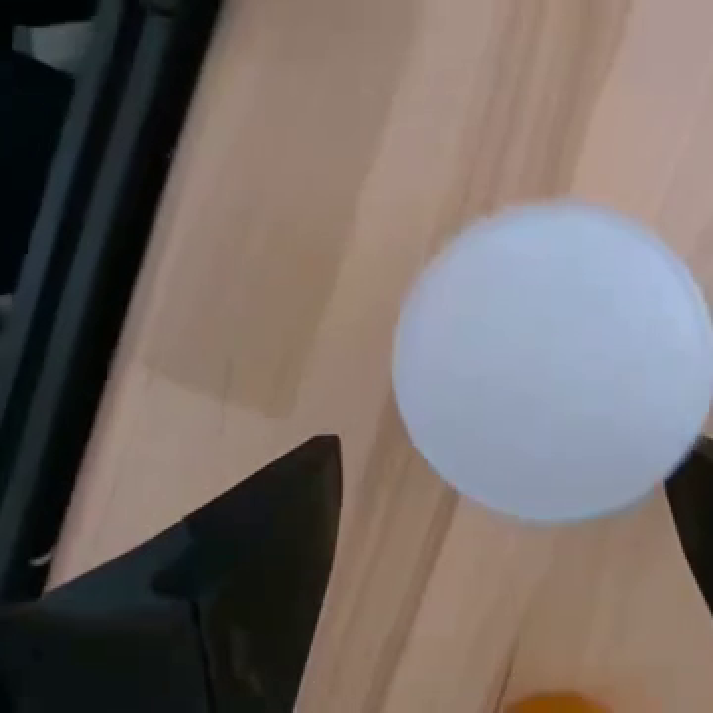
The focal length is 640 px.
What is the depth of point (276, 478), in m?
0.09
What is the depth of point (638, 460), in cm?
8.5
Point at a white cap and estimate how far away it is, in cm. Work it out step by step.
Location: (555, 339)
Opposite edges: (555, 203), (555, 519)
Span in the image = 519 - 203 = 316 px
True span: about 4.3 cm
Depth = focal length * true span / span in the image = 640 * 4.3 / 316 = 8.7 cm
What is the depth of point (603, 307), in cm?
8.5
